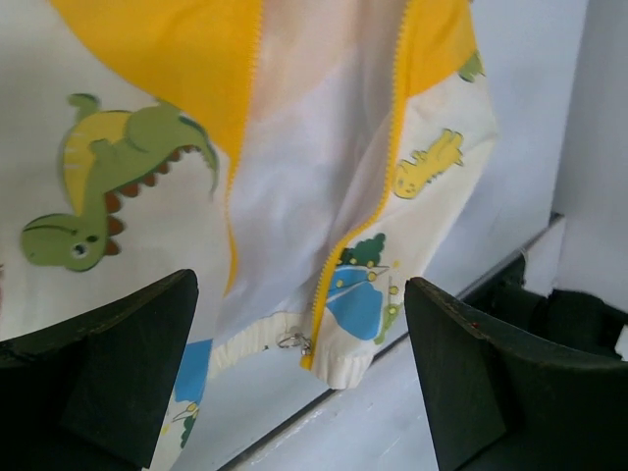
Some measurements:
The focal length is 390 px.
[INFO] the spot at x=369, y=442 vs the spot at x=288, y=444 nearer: spot at x=288, y=444
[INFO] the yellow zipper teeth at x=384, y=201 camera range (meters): 0.213
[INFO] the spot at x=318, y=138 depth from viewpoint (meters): 0.267
